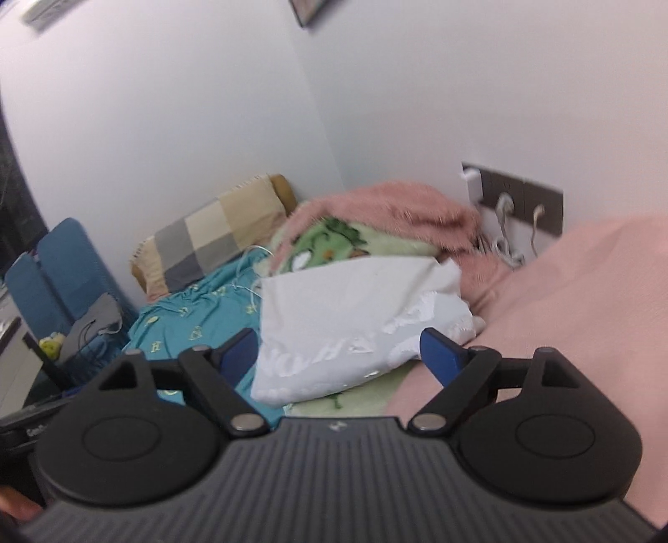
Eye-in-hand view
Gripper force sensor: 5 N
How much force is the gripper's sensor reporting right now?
The gripper force sensor reads 5 N.
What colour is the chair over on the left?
The chair is blue.
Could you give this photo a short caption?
A robot gripper faces a rumpled heap of bedding in the corner of a white-walled room.
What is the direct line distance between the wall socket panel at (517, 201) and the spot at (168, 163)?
about 136.7 cm
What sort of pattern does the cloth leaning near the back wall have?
It has a pattern of large checks.
